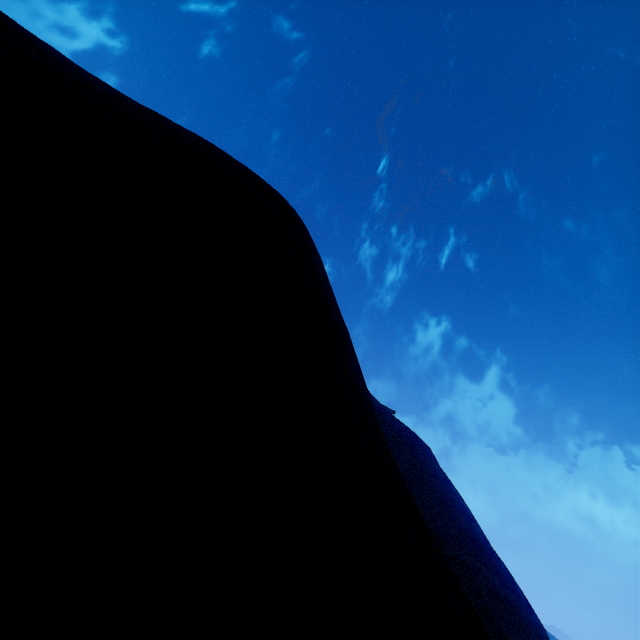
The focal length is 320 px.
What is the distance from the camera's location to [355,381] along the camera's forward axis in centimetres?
219

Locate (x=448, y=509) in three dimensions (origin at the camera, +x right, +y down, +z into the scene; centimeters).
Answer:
(702, 1035, 1748)

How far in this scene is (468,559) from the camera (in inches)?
551

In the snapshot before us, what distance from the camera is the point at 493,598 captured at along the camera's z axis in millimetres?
12609

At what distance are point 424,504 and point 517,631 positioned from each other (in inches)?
214

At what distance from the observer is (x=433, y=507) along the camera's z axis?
1681cm

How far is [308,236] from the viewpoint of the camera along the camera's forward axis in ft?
9.92

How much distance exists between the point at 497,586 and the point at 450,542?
7.66ft

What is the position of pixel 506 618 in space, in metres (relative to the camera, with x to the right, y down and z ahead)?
(7.17, 11.47, 12.30)

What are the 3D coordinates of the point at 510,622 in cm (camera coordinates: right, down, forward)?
(731, 1160, 1227)

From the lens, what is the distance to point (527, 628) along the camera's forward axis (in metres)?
12.8

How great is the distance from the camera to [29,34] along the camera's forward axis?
6.64 feet

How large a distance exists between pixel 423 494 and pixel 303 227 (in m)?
18.4

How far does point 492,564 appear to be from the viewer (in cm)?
1543

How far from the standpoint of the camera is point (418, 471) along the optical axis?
60.1ft
